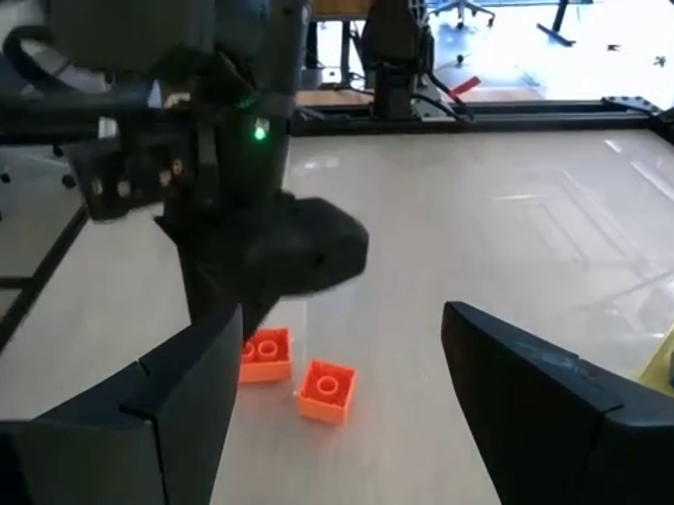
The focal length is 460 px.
In the gripper's forward direction, the gap from the tips to the orange block at [327, 386] measures 15.1 cm.
